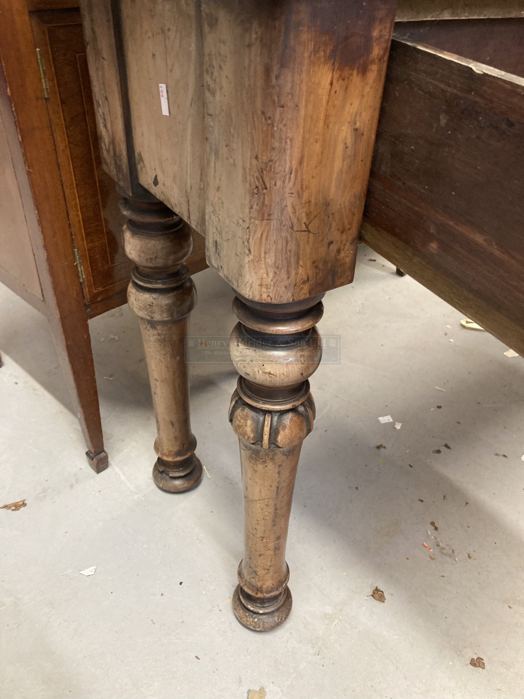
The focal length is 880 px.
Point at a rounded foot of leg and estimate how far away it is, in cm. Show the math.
Pixel: (262, 616)
Edge pixels: (232, 610), (289, 613)
Span in the image = √((289 - 232)² + (613 - 610)²) = 57 px
Real span ≈ 8.3 cm
Depth = focal length × real span / span in the image = 880 × 8.3 / 57 = 128.1 cm
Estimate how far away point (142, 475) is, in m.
1.542
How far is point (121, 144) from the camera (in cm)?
111.2
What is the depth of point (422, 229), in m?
0.871
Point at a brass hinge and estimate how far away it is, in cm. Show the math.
Pixel: (42, 74)
Edge pixels: (37, 48), (48, 98)
Span in the image = √((48 - 37)² + (98 - 48)²) = 51 px
Real span ≈ 6.7 cm
Depth = focal length × real span / span in the image = 880 × 6.7 / 51 = 115.6 cm
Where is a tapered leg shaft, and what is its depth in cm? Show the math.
Pixel: (271, 444)
Edge pixels: (260, 628), (282, 304)
Span in the image = √((282 - 260)² + (628 - 304)²) = 325 px
Real span ≈ 38.7 cm
Depth = focal length × real span / span in the image = 880 × 38.7 / 325 = 104.8 cm
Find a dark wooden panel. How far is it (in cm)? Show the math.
Pixel: (82, 155)
Edge pixels: (53, 12), (109, 295)
Span in the image = √((109 - 53)² + (295 - 12)²) = 288 px
Real span ≈ 40.6 cm
Depth = focal length × real span / span in the image = 880 × 40.6 / 288 = 124.1 cm
